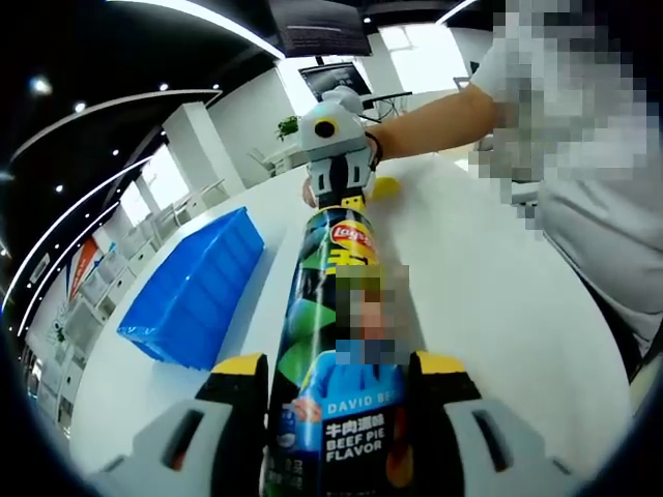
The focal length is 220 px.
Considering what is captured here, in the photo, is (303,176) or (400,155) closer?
(400,155)

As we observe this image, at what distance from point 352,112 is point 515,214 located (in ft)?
0.749

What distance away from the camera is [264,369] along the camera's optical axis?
98 mm

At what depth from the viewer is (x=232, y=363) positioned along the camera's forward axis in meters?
0.085

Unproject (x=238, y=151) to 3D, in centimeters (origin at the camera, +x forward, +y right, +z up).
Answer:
(428.6, -232.6, 232.8)

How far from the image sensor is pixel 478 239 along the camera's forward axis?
18.6 centimetres

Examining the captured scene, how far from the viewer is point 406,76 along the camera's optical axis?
3132mm

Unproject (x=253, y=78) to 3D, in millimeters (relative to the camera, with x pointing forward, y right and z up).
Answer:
(3377, -1894, 3835)

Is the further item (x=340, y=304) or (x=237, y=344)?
(x=237, y=344)

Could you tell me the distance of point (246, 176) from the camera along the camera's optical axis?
15.161ft

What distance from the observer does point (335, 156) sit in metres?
0.265

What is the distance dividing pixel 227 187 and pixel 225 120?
5.989ft

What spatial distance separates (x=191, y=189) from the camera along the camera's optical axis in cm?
371.5

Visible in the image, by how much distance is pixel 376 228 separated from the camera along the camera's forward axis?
26.6 cm

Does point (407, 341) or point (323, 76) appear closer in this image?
point (407, 341)

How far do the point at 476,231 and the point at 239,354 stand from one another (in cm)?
26.9

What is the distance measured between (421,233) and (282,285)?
0.166 m
